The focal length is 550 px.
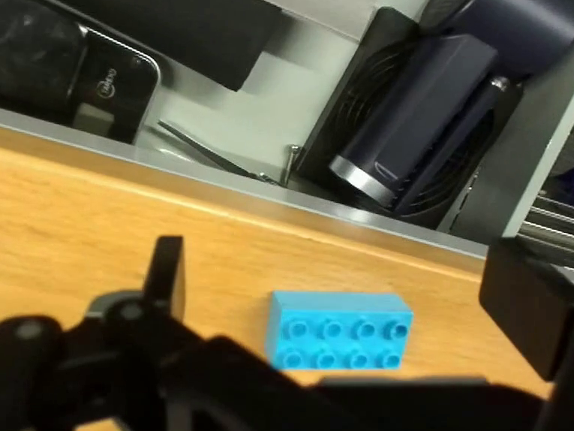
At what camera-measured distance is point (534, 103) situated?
1.348 ft

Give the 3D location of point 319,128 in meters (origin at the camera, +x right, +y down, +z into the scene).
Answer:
(0.022, -0.062, 0.402)

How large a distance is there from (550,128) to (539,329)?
0.957 feet

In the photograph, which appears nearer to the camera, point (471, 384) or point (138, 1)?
point (471, 384)

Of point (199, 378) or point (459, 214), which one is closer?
point (199, 378)

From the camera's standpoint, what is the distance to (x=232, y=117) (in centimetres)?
39.8

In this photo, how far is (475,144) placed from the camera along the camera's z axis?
424mm

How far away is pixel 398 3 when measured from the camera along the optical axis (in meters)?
0.399

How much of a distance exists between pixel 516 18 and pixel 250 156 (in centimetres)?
19.7

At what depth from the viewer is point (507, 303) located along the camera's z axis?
15.4 cm

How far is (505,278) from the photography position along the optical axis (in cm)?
15.5

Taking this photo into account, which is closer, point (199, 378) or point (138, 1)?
point (199, 378)

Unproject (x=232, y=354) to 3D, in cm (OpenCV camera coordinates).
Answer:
(-0.9, 2.3, 9.1)

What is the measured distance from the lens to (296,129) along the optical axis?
407mm

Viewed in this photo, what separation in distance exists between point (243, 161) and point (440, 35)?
0.527 ft

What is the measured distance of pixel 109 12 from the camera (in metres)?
0.328

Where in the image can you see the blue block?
(340, 333)
